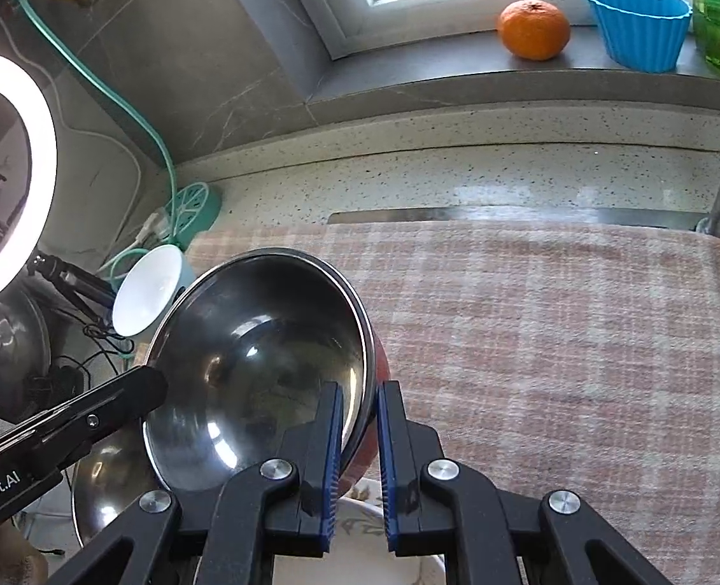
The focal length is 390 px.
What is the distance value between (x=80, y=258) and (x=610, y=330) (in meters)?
0.69

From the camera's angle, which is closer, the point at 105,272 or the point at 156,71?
the point at 156,71

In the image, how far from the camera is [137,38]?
0.37m

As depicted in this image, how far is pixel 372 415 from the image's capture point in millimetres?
116

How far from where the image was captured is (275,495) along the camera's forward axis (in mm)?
73

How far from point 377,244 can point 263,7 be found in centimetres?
30.9

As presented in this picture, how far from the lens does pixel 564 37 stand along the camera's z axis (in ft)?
0.93

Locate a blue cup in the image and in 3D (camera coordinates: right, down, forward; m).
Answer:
(640, 25), at (0.245, -0.232, 0.215)

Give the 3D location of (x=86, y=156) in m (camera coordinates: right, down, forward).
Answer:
(-0.446, -0.222, 0.502)

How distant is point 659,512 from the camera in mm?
157

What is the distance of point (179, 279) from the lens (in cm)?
35.0

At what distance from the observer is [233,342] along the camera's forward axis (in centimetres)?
18.0

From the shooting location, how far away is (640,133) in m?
0.31

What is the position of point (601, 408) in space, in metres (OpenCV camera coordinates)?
(0.152, 0.073, 0.207)

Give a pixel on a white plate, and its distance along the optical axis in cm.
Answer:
(357, 582), 19.3 cm

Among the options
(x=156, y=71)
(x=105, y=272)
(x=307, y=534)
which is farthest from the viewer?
(x=105, y=272)

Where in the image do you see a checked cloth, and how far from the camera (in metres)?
(612, 359), 0.218 metres

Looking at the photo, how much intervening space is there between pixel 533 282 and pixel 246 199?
41.3 cm

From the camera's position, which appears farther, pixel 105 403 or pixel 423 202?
pixel 423 202

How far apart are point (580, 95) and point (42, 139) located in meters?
0.57

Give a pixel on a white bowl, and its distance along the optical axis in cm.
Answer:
(147,295), 37.1 cm
